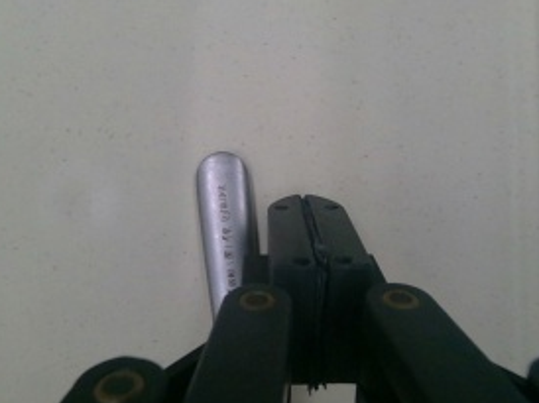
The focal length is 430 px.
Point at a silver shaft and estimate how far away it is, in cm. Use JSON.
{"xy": [223, 185], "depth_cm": 11.5}
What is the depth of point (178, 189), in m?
0.115
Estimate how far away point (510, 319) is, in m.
0.112
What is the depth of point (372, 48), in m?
0.118
